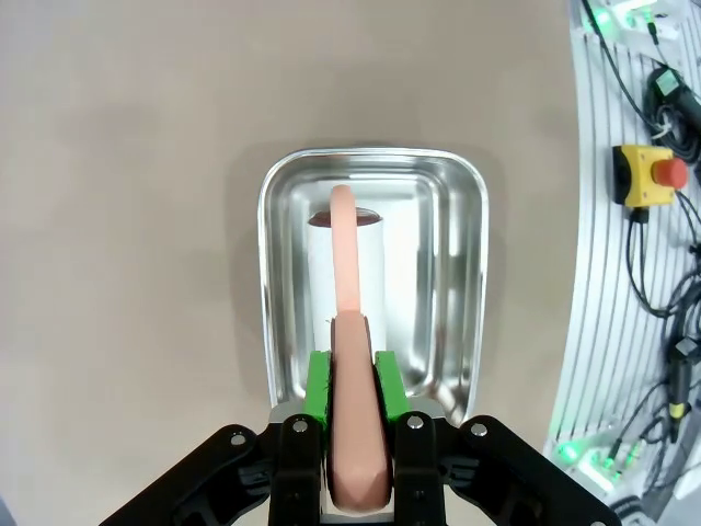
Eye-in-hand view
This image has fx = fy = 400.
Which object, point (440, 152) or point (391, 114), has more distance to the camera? point (391, 114)
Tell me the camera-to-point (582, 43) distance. about 0.405 m
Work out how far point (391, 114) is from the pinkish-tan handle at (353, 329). about 0.163 m
